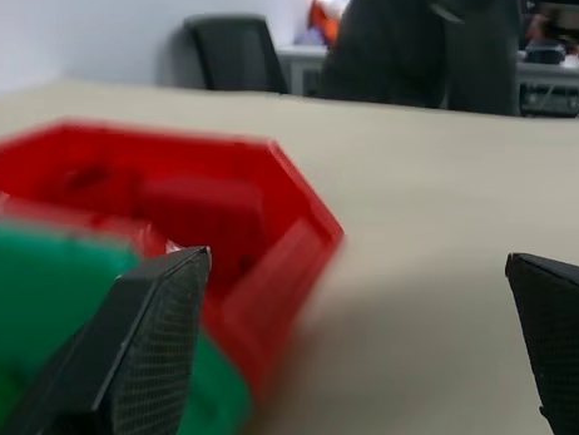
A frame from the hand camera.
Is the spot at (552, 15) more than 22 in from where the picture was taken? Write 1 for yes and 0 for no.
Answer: 0
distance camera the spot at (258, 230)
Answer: 27 cm
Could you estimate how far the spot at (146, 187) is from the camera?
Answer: 30 cm
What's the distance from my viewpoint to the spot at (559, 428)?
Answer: 8 cm
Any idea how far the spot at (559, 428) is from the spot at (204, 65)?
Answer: 104 cm
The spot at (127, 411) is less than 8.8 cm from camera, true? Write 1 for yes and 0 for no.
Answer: 1
